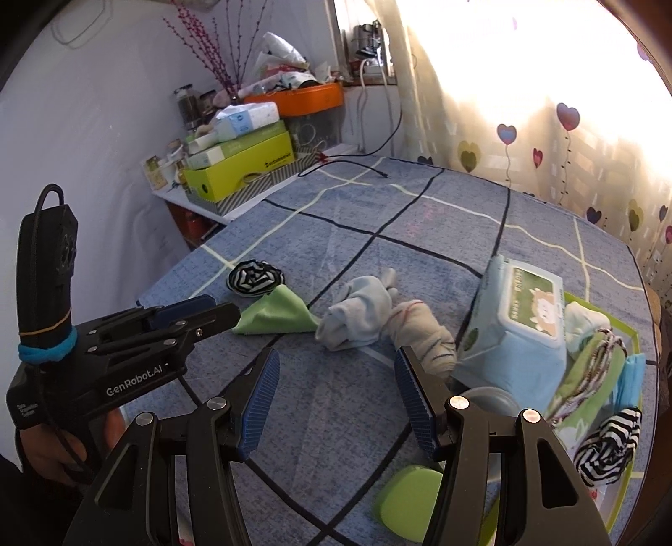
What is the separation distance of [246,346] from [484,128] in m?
0.596

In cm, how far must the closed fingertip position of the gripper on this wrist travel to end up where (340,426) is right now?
11.1

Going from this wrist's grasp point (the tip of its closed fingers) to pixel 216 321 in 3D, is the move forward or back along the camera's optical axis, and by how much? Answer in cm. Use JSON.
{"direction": "forward", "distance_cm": 3.2}

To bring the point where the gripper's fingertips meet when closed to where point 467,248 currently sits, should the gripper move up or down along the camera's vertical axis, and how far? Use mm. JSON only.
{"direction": "up", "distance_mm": 88}

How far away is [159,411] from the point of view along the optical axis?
216 mm

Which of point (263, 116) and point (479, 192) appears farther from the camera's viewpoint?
point (263, 116)

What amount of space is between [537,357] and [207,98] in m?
1.283

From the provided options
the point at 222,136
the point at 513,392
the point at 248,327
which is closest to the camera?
the point at 513,392

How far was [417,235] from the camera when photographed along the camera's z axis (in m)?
0.357

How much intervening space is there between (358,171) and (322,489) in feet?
1.880

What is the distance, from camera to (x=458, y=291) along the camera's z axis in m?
0.275

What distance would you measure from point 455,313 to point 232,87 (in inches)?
39.05

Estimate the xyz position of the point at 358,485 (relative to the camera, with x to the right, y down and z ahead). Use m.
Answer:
(0.019, 0.160, 0.161)

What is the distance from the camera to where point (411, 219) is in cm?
38.7

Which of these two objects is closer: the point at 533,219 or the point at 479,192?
the point at 533,219

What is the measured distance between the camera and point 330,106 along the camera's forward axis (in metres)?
0.610

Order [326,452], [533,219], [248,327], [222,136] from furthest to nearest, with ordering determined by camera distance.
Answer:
[222,136], [533,219], [248,327], [326,452]

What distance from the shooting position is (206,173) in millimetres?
487

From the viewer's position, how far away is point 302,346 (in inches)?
10.28

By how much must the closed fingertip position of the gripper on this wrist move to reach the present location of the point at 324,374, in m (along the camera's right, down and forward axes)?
(-0.011, 0.048, 0.107)

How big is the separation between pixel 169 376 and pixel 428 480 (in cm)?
15.6

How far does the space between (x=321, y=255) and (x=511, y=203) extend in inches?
14.99

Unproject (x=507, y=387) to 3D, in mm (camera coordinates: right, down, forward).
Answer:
(134, 79, 157)

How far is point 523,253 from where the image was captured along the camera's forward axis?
12.02 inches

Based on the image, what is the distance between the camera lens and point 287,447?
0.627 ft

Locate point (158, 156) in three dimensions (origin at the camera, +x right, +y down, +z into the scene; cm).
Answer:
(-74.5, -54.7, 80.0)

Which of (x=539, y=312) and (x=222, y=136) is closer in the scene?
(x=539, y=312)
